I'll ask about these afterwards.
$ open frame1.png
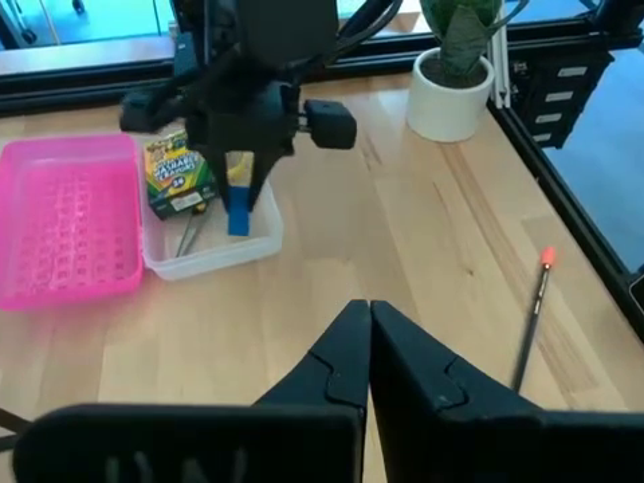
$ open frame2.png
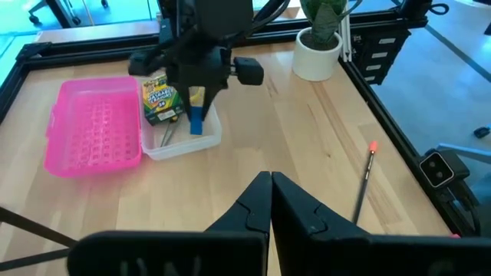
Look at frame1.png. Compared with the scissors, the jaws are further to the right in the image.
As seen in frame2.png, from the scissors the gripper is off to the right.
